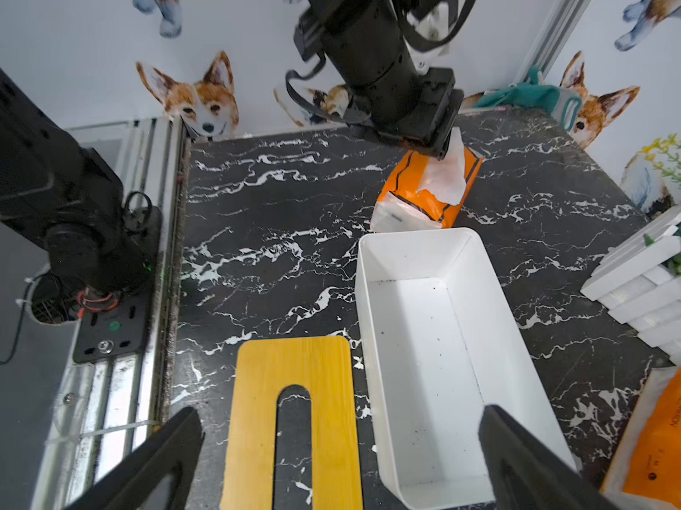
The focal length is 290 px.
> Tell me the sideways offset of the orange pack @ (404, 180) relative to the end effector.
Right by 7.6cm
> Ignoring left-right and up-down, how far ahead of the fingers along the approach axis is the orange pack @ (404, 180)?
Roughly 31.0cm
